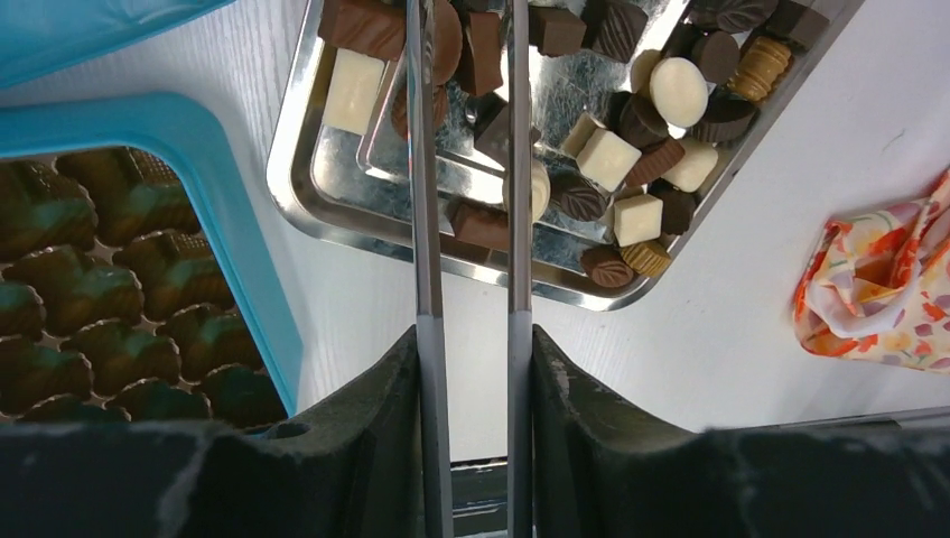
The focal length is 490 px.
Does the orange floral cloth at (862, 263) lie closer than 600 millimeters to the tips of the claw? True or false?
true
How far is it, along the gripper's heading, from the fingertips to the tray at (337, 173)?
~4.9 inches
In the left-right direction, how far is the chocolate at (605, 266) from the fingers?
3.3 inches right
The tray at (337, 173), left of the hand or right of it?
left
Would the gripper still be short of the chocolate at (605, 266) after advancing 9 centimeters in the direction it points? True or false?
true
